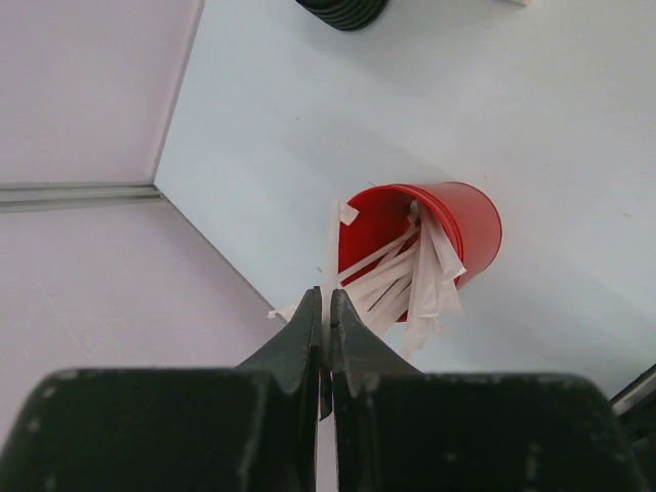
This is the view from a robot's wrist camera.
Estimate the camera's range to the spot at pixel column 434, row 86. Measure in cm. Its depth is about 41.6 cm.
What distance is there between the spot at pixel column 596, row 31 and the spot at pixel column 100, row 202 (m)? Around 0.714 m.
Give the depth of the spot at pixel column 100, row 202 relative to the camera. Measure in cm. Estimated at 67.9 cm.
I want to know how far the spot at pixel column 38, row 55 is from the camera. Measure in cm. I'd estimate 51.0 cm.
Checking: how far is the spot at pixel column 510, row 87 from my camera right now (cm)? Looks like 37.6 cm.
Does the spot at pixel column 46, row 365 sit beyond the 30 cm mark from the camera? yes
